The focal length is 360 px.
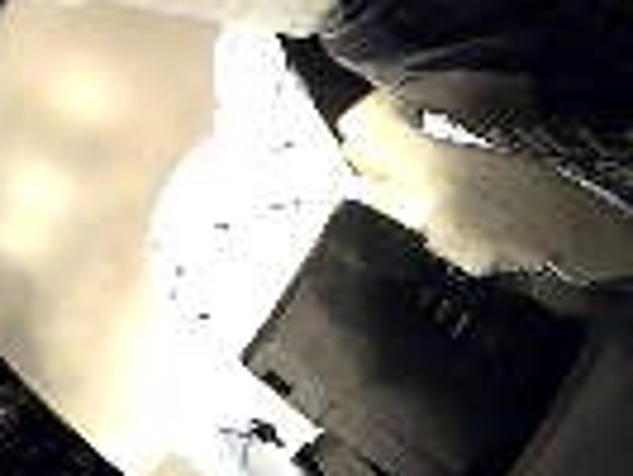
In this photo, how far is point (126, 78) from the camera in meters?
0.34

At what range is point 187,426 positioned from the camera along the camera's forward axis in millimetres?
260

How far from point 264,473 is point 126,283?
0.21 meters

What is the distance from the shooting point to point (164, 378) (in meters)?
0.31

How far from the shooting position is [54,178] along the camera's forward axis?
1.080 ft

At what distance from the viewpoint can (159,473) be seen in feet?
0.99

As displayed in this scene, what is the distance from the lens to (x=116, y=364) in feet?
1.02

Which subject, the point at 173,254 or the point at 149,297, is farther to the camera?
the point at 149,297

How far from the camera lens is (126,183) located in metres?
0.33

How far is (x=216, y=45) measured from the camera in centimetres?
32.3

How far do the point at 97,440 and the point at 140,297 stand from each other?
169 millimetres

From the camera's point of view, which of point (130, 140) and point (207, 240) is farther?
point (130, 140)

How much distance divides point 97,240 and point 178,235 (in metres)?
0.13

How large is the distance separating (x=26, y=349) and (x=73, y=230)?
15.9 cm

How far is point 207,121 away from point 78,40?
0.747 feet

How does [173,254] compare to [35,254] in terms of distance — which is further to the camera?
[35,254]

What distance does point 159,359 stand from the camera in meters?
0.31

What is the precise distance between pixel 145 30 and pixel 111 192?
19.6 cm

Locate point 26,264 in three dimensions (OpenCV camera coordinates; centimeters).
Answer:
(-32.4, 3.6, 32.1)

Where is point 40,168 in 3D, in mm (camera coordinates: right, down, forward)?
(-315, -81, 331)

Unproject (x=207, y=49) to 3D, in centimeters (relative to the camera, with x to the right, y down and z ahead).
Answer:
(-10.1, -19.6, 33.4)
